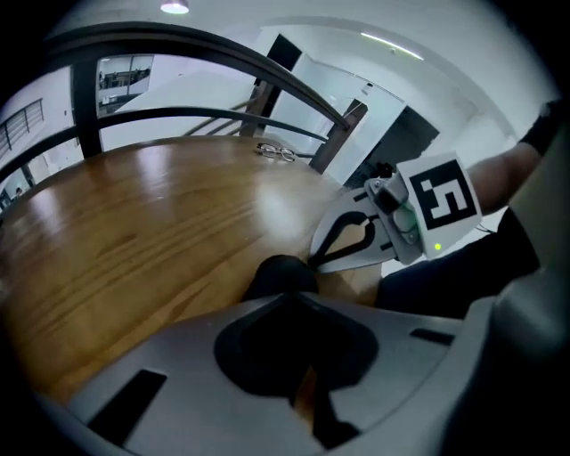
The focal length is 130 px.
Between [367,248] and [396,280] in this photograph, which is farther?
[396,280]

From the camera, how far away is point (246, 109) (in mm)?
1598

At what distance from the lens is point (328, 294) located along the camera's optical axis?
0.18m

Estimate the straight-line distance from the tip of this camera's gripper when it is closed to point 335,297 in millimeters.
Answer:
110

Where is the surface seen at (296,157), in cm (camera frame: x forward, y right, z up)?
(49.9, 3.9, 27.8)

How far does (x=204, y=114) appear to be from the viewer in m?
0.33

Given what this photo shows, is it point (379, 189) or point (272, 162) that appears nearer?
point (379, 189)

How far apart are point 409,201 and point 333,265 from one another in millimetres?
104

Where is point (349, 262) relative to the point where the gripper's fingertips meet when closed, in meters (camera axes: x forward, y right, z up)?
(0.032, 0.064, 0.013)

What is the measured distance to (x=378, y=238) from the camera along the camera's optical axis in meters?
0.13

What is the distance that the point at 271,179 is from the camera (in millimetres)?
307

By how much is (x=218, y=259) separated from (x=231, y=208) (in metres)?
0.09

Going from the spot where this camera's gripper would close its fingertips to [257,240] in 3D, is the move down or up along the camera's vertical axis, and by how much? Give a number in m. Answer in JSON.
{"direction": "up", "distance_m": 0.034}

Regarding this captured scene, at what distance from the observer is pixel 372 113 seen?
2.12m

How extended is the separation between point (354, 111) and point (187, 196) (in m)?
1.53

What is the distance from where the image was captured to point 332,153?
1.22 meters

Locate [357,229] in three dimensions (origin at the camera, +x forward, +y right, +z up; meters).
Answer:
(0.347, 0.197, -0.006)

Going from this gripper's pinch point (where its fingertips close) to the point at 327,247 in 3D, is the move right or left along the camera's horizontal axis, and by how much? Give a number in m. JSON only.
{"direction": "right", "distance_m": 0.044}

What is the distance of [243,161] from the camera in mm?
307

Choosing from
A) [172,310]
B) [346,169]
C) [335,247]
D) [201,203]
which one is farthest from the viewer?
[346,169]

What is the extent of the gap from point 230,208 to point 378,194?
19.9 cm

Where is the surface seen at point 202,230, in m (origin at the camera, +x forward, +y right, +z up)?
(0.158, -0.109, -0.004)

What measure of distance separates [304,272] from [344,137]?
144.7cm

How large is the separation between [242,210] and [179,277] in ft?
0.43

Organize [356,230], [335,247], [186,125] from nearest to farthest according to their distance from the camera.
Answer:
[335,247] → [356,230] → [186,125]

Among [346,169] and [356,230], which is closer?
[356,230]

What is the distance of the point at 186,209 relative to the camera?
0.16 meters
